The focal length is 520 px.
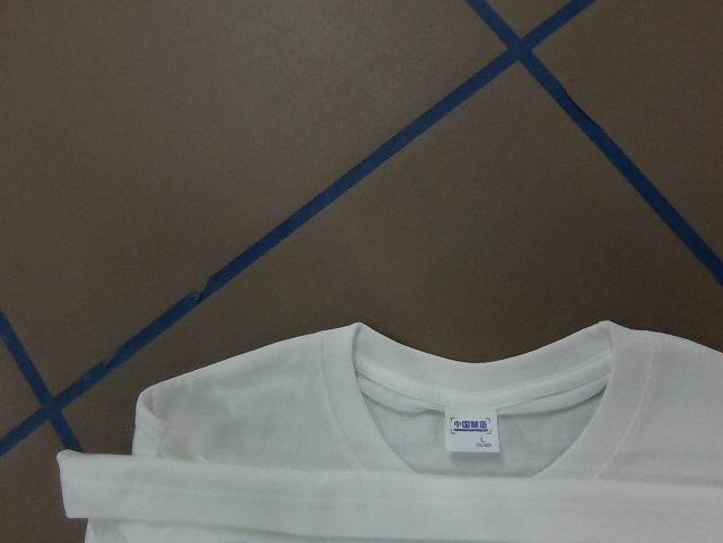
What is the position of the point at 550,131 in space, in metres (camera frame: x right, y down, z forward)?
(0.118, -0.087, 0.330)

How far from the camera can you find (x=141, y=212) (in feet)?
1.169

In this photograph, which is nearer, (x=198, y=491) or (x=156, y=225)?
(x=198, y=491)

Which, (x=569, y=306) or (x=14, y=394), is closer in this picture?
(x=569, y=306)

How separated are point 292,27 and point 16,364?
11.76 inches

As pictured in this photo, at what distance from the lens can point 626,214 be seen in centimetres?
31.6

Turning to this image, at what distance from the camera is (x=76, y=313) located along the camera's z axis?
1.159ft

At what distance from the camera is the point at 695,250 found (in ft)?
1.012

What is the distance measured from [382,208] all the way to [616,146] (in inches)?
5.88

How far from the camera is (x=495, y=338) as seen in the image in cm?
31.5

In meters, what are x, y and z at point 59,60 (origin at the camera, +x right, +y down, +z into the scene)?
(-0.225, -0.155, 0.386)

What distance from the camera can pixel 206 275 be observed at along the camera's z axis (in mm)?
342

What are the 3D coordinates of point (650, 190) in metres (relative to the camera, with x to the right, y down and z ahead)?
(0.174, -0.048, 0.316)

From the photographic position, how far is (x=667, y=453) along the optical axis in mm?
296

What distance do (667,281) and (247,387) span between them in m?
0.260

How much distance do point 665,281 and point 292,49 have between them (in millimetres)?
283

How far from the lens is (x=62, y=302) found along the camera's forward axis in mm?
356

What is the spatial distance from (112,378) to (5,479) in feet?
0.325

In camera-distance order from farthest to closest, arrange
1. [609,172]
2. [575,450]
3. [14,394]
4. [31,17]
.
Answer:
[31,17] > [14,394] > [609,172] > [575,450]

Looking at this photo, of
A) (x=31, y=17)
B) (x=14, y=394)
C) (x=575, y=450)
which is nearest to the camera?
(x=575, y=450)

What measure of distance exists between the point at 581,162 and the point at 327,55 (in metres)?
0.182

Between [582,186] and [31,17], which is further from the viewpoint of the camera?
[31,17]

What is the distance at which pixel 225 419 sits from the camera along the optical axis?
32.6cm
